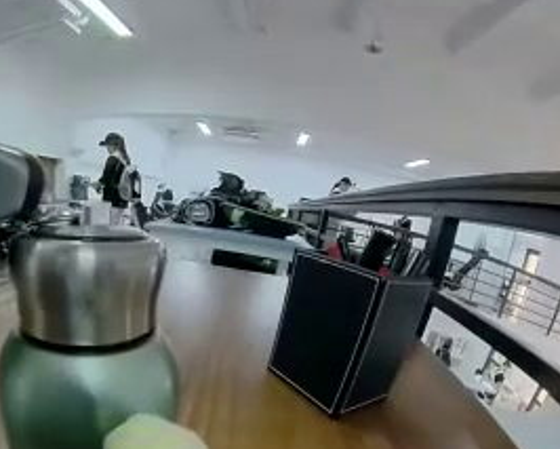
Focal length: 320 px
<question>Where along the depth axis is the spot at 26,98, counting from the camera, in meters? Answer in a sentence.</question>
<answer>The range from the camera to the spot at 26,98 is 3.624 m.</answer>
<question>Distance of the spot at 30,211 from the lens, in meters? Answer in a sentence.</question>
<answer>From where the picture was taken, the spot at 30,211 is about 0.087 m away.</answer>
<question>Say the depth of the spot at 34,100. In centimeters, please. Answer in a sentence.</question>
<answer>The camera sees the spot at 34,100 at a depth of 379.0 cm.</answer>
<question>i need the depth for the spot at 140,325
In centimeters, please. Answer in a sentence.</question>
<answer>The z-distance from the camera to the spot at 140,325 is 8.9 cm.</answer>
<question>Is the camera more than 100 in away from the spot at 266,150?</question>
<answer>Yes.</answer>
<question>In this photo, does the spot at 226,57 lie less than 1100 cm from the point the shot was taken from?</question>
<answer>Yes.</answer>
